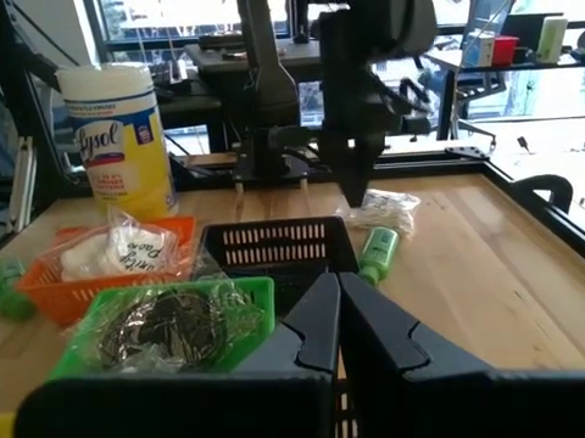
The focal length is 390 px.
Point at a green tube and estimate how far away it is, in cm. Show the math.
Location: (379, 247)
Edge pixels: (363, 251), (391, 261)
Size in pixels = sqrt((391 - 363)**2 + (261 - 251)**2) = 30 px
True size ~ 3.3 cm
Distance = focal length * true size / size in pixels = 390 * 3.3 / 30 = 42.9 cm
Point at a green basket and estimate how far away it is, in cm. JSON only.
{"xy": [255, 286], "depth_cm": 34.8}
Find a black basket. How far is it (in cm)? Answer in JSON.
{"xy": [290, 250], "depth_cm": 45.7}
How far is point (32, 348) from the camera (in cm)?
36.1
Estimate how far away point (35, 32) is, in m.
0.572
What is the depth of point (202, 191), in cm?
65.9
